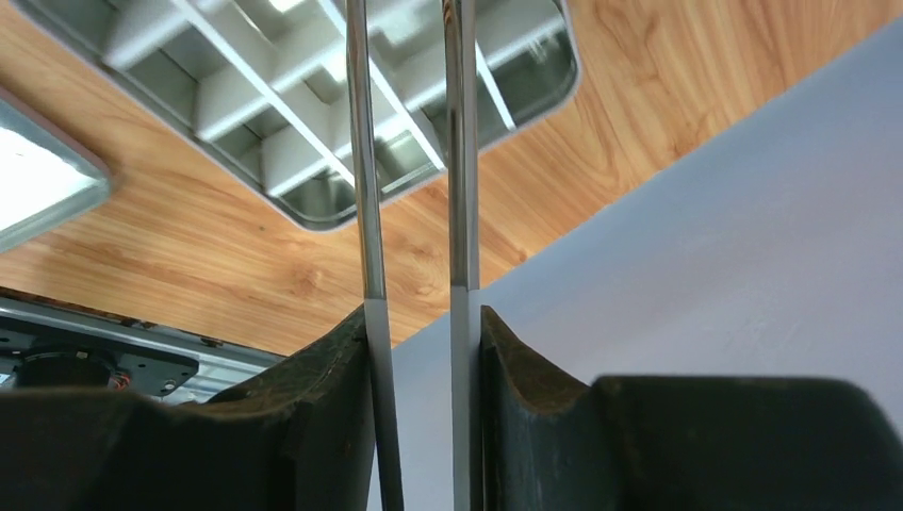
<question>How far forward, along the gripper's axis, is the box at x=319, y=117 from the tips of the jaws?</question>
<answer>I'd say 0.132m.</answer>
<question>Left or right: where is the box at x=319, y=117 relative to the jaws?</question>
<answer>Pretty sure it's left.</answer>
